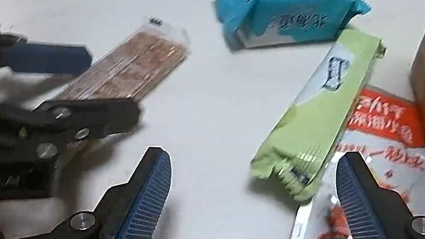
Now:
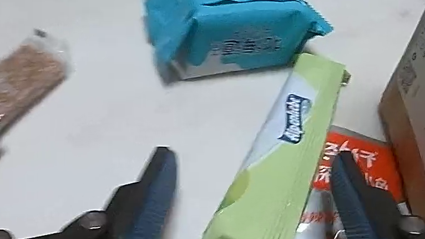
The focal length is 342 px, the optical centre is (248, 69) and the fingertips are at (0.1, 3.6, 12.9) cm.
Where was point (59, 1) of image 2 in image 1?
out of view
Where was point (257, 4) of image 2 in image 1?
out of view
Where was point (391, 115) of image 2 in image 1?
[417, 78]
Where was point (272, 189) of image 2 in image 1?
[313, 119]
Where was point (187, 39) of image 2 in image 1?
[250, 14]
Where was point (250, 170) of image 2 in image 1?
[298, 106]
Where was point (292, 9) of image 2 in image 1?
out of view
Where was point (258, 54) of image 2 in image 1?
[309, 28]
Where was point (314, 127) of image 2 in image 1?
[350, 80]
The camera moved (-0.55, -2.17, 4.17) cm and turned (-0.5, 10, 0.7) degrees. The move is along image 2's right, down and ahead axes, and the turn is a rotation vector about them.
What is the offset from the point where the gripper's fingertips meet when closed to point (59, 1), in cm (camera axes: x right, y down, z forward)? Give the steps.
Match in image 1: out of view, so can't triangulate
Depth ≈ 23.4 cm
Right of the camera ≈ -14.8 cm
Down from the camera ≈ -5.3 cm
Offset = (right, down, depth) − fingertips = (-14.8, -5.3, 23.4) − (0.1, 3.6, 12.9) = (-14.9, -8.9, 10.5) cm
Between the fingers? no
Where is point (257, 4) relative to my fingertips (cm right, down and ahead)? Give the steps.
Match in image 1: out of view, so can't triangulate
Depth ≈ 18.1 cm
Right of the camera = (x − centre x) × depth ÷ focal length = (257 − 248) × 18.1 ÷ 342 = 0.5 cm
Down from the camera = (y − centre y) × depth ÷ focal length = (4 − 69) × 18.1 ÷ 342 = -3.4 cm
Offset = (right, down, depth) − fingertips = (0.5, -3.4, 18.1) − (0.1, 3.6, 12.9) = (0.4, -7.0, 5.2) cm
Between the fingers? no
